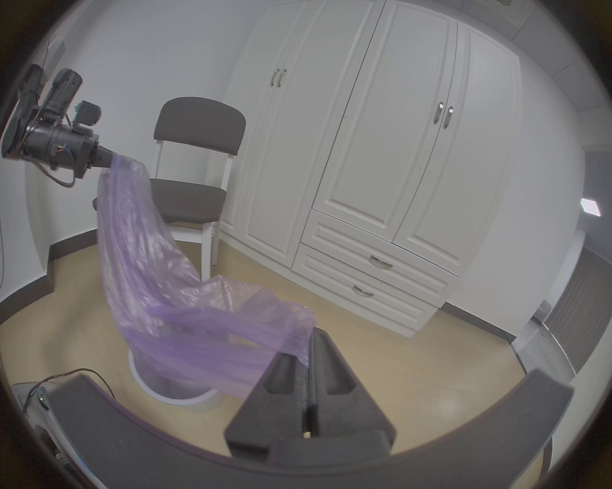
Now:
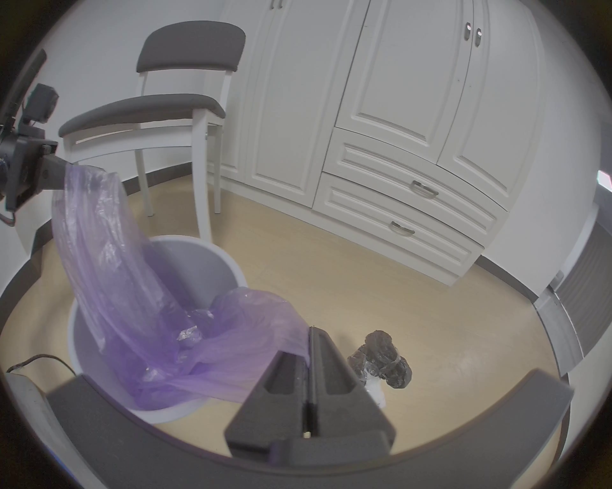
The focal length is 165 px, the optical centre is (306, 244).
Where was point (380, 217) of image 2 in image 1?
[345, 281]
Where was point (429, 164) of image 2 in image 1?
[385, 242]
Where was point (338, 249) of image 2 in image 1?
[309, 305]
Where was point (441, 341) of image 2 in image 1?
[387, 387]
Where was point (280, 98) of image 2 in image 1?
[271, 177]
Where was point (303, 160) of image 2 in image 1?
[286, 231]
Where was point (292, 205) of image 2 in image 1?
[275, 264]
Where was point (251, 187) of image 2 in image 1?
[243, 244]
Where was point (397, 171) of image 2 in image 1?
[359, 247]
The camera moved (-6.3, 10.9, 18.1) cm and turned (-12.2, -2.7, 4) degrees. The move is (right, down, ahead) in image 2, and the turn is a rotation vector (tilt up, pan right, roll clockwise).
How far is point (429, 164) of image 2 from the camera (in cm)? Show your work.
Same point in image 1: (385, 242)
Lens distortion: too large to triangulate
Depth by eye ≈ 46.7 cm
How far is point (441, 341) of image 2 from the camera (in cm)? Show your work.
Same point in image 1: (387, 387)
Lens distortion: too large to triangulate
Depth by eye ≈ 40.7 cm
